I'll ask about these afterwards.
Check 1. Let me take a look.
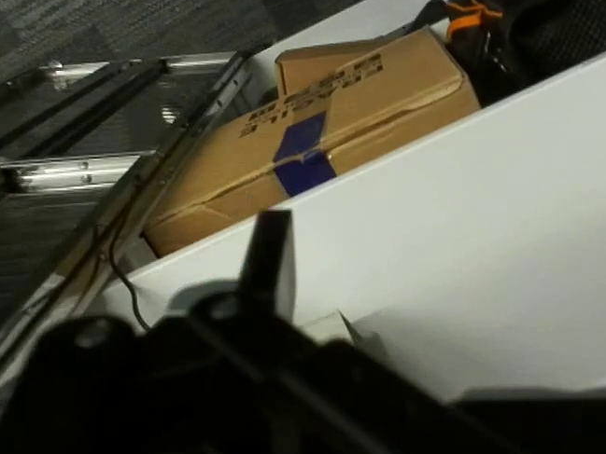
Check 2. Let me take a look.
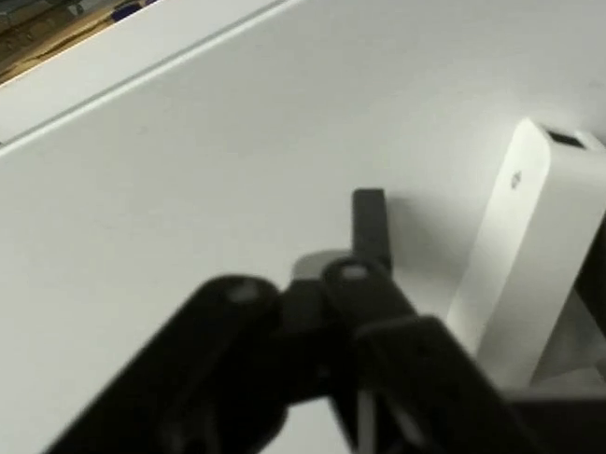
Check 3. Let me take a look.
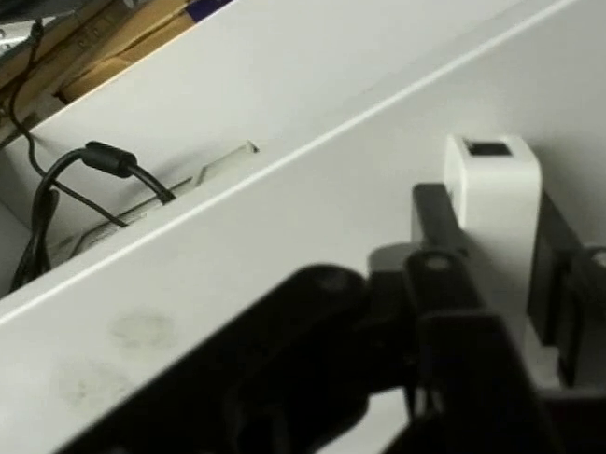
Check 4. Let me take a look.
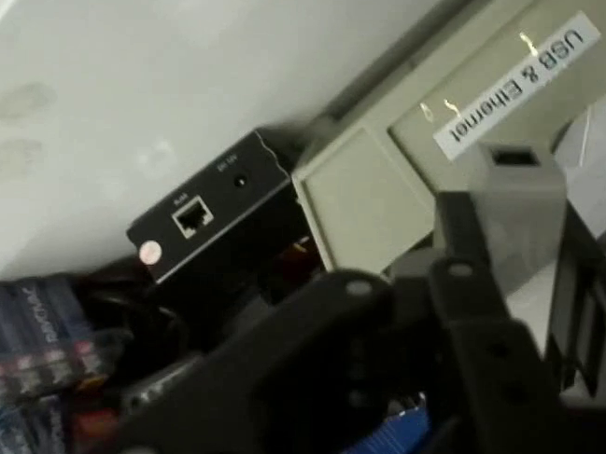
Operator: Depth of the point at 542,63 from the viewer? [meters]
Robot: 0.23 metres.
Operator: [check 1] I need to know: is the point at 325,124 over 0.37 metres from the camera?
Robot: Yes.
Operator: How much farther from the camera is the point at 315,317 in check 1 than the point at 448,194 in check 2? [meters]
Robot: 0.39 metres.
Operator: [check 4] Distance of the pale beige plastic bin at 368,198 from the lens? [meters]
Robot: 0.26 metres.
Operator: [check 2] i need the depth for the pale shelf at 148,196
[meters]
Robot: 0.17 metres.
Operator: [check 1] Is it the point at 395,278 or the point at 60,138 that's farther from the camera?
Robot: The point at 60,138.
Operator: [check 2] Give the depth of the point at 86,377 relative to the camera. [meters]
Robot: 0.19 metres.
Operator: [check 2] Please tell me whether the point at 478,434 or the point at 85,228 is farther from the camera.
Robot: The point at 85,228.
